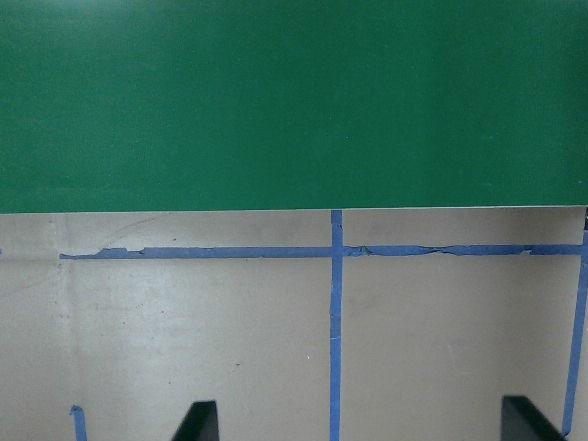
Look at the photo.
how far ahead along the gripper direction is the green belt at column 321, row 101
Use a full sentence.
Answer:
The gripper's remaining advance to be level with the green belt at column 321, row 101 is 18.5cm.
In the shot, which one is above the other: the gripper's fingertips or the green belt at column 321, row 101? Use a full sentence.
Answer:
In the shot, the green belt at column 321, row 101 is above the gripper's fingertips.
